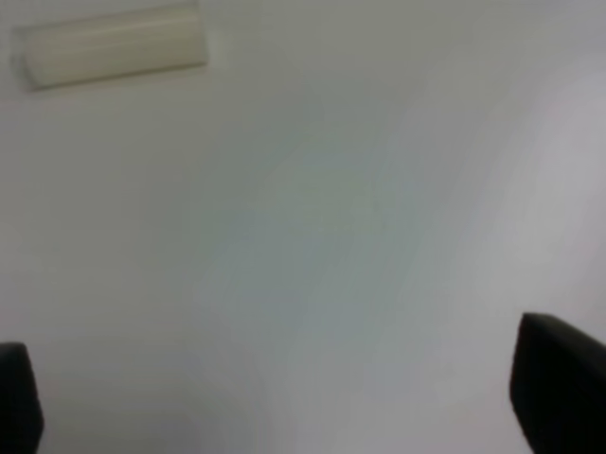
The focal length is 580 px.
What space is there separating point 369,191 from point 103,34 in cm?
24.0

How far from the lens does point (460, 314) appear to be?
0.38 m

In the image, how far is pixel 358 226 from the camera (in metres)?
0.41

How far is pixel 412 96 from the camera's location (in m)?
0.48

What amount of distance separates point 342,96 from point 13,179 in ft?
0.88

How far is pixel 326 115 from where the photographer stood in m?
0.47

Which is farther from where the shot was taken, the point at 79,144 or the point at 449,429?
the point at 79,144

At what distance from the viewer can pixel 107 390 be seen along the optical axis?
364 millimetres

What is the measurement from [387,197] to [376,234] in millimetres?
31

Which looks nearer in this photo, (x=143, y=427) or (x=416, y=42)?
(x=143, y=427)

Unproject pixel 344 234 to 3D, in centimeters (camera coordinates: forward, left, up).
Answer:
(41.1, -2.5, 0.4)

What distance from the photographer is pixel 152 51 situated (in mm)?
475

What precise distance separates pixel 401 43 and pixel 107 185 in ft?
0.90

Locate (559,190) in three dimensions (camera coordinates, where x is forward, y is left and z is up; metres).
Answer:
(0.421, -0.180, 0.035)

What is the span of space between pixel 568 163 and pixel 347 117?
0.17 m

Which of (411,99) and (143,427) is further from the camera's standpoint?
(411,99)

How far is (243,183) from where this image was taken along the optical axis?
438mm

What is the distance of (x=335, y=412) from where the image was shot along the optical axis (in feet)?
1.14

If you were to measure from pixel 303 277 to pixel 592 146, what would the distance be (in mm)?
241

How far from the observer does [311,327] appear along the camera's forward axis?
0.38 metres

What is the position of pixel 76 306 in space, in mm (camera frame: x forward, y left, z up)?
(395, 157, -46)
